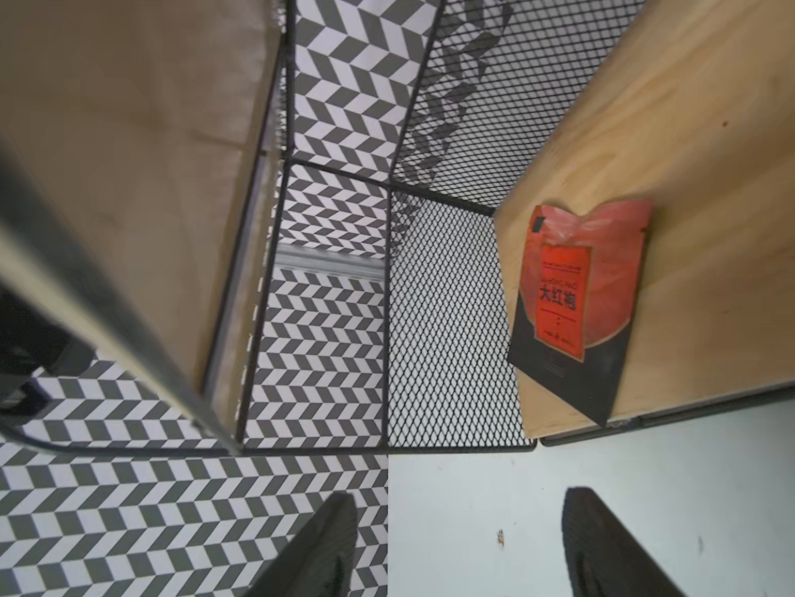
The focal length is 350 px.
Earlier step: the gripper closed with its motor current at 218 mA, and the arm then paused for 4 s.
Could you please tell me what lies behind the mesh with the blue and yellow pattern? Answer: The pattern behind the mesh is actually dark grey and white, rather than blue and yellow.
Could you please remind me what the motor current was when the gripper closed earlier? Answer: The motor current was 218 mA when the gripper closed.
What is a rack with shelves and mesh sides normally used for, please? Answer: It is normally used for storing and organising items on its shelves.
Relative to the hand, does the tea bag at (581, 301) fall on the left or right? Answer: Right, I think.
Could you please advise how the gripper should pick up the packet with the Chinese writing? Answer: Please grip it gently by an edge so that the packet isn't crushed or torn.
